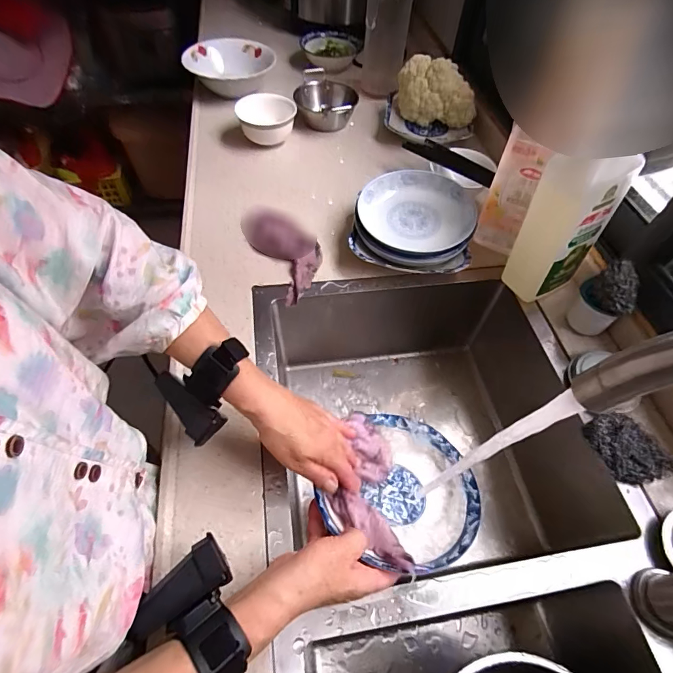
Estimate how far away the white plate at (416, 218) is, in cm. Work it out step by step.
Edges: (355, 212), (477, 212)
True size ≈ 18.5 cm
Size in pixels = 477 − 355 = 122 px
Focal length ≈ 400 px
Depth = focal length × true size ÷ size in pixels = 400 × 18.5 ÷ 122 = 60.7 cm
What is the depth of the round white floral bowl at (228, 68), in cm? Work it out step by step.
Edges: (181, 62), (276, 62)
True size ≈ 20.8 cm
Size in pixels = 276 − 181 = 95 px
Depth = focal length × true size ÷ size in pixels = 400 × 20.8 ÷ 95 = 87.6 cm
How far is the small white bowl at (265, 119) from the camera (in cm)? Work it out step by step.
Edges: (234, 112), (297, 112)
True size ≈ 12.1 cm
Size in pixels = 297 − 234 = 63 px
Depth = focal length × true size ÷ size in pixels = 400 × 12.1 ÷ 63 = 76.8 cm
